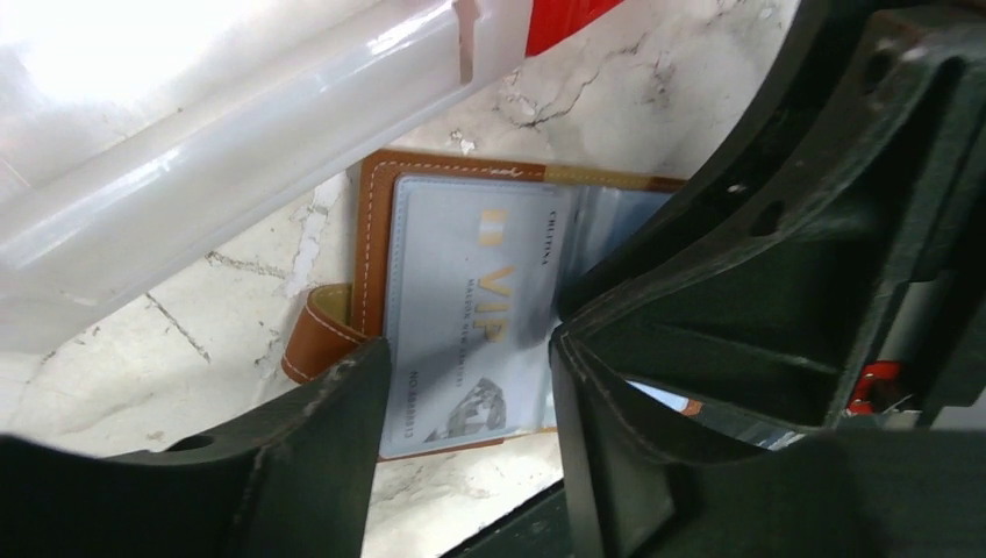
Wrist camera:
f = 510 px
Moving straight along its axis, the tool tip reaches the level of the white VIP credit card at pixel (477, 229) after 0.031 m.
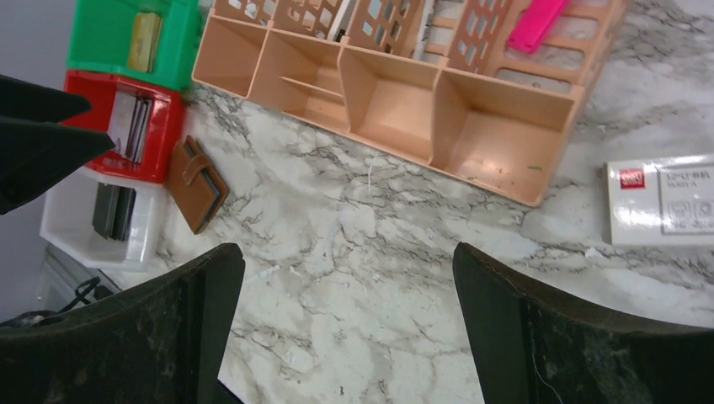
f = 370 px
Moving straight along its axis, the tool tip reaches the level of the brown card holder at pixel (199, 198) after 0.210 m.
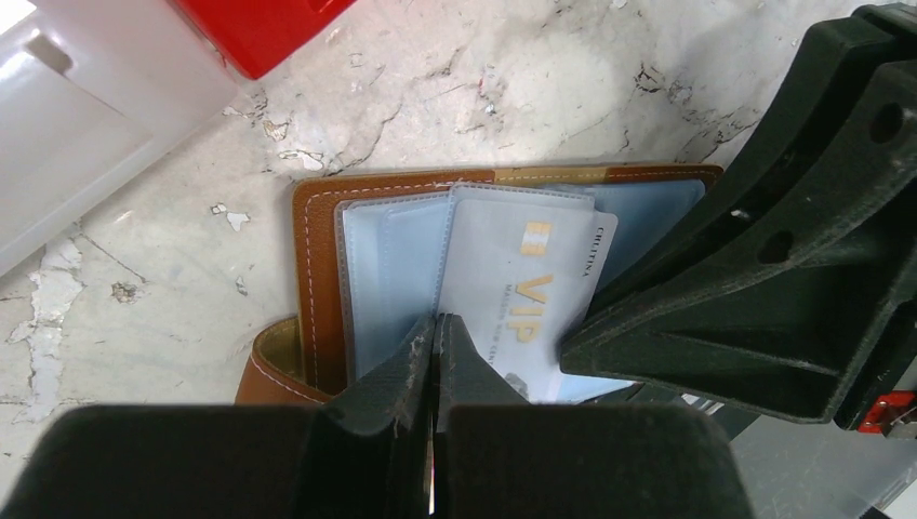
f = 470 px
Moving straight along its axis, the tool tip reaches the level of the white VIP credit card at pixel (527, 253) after 0.015 m.
